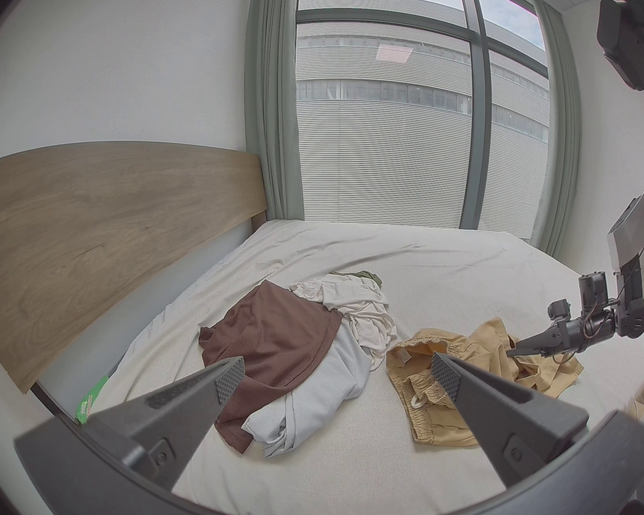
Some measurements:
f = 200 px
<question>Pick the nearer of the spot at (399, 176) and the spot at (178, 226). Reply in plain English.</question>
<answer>Of the spot at (178, 226) and the spot at (399, 176), the one nearer the lens is the spot at (178, 226).</answer>
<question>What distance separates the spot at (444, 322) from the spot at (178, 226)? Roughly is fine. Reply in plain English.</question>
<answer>In the real scene, the spot at (444, 322) and the spot at (178, 226) are separated by 0.9 m, point to point.</answer>
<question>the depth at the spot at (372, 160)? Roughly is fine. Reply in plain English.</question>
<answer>The spot at (372, 160) lies at roughly 1.4 m from the camera.</answer>
